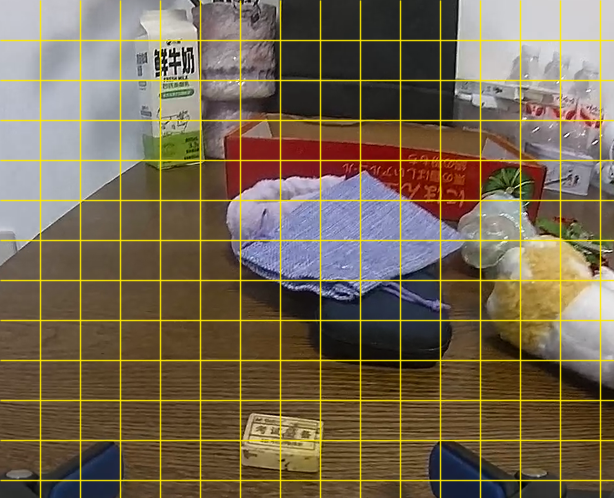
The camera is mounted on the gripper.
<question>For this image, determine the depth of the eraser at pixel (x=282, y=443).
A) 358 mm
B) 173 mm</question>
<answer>B</answer>
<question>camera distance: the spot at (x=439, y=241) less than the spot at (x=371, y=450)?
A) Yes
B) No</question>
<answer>B</answer>
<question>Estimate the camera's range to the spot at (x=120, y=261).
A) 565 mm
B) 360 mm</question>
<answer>B</answer>
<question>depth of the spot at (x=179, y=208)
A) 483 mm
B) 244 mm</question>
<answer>A</answer>
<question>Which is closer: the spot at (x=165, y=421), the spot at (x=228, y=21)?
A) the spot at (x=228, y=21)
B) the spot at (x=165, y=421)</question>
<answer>B</answer>
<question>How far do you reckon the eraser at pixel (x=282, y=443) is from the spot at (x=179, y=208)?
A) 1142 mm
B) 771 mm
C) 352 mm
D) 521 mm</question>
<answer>C</answer>
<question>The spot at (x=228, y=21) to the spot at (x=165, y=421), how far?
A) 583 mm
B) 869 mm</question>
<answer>A</answer>
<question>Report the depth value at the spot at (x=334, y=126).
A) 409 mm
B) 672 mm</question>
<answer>B</answer>
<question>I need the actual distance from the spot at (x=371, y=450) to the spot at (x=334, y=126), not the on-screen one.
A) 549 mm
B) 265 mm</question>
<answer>A</answer>
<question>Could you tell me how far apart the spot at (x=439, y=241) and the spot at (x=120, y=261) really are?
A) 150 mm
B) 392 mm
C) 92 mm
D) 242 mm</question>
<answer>D</answer>
